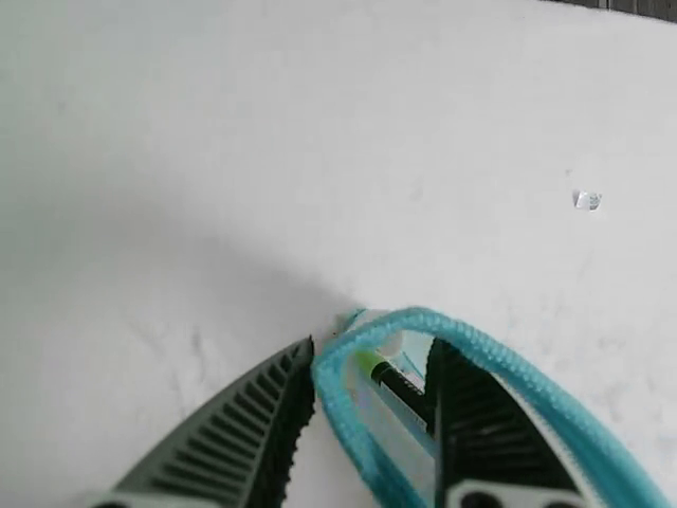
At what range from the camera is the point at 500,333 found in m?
0.303

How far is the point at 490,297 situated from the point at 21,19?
37.4 centimetres

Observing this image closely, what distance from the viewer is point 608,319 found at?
0.307 m

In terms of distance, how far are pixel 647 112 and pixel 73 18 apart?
408 mm

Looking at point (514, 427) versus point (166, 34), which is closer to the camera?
point (514, 427)

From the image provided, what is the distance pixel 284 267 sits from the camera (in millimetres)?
305

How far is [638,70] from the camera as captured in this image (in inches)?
13.47

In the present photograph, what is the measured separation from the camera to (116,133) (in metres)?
0.319

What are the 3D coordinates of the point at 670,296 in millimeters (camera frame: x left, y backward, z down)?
(-216, -311, 26)

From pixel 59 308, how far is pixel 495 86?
322 mm

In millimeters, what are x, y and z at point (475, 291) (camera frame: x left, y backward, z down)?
(-88, -307, 22)

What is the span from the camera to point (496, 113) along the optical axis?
0.332 m

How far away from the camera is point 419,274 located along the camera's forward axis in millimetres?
307

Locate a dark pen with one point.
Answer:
(399,387)

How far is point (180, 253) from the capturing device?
0.997ft

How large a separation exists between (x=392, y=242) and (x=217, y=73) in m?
0.168
